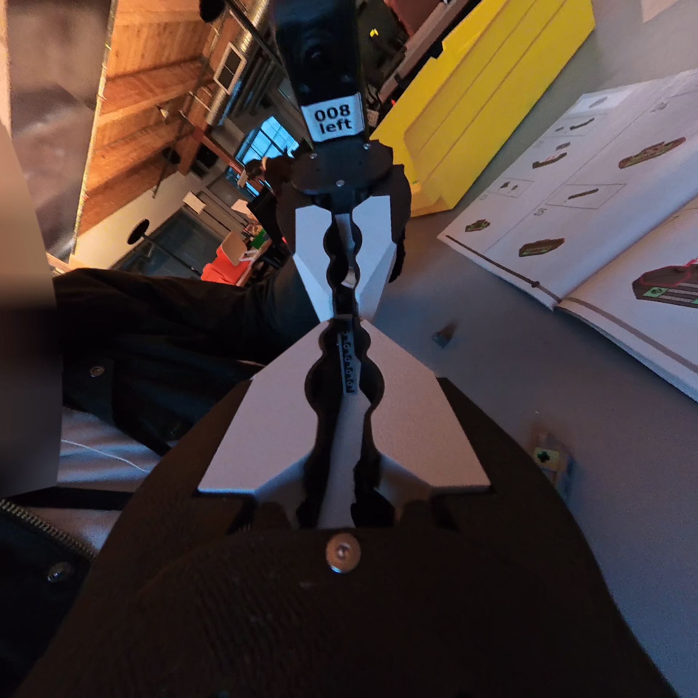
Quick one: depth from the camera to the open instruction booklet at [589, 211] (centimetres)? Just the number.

19.3

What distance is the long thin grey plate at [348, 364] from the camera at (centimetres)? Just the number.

15.7

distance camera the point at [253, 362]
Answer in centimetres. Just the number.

45.0

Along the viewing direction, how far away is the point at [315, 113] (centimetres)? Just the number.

19.4

